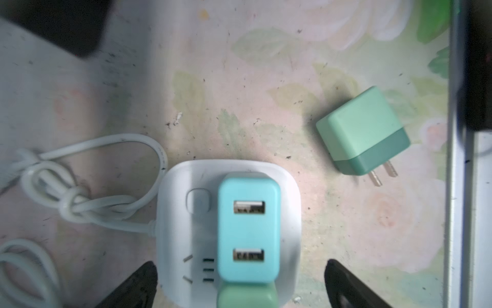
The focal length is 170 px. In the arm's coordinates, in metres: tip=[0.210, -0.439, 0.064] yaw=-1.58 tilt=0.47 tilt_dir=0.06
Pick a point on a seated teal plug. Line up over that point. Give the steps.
Seated teal plug: pixel (249, 229)
Spot straight below the gripper: (240, 262)
Offset right in the picture ≈ 0.005 m
Offset up in the picture ≈ 0.027 m
Picture right, in the arm's axes = (cos(yaw), sin(yaw)) = (cos(-1.58), sin(-1.58)) = (-0.009, -1.000)
Picture up, in the arm's axes = (-sin(yaw), cos(yaw)) = (1.000, -0.009)
Move = offset right × picture right + offset up × picture up = 0.005 × (-0.009, -1.000) + 0.027 × (1.000, -0.009) = (0.027, -0.005) m
New position = tip + move = (0.210, -0.439) + (0.027, -0.005) = (0.237, -0.444) m
Length of the move = √(0.027² + (-0.005)²) = 0.027 m
Lined up already (within 0.02 m)? 0.027 ≥ 0.02, so no
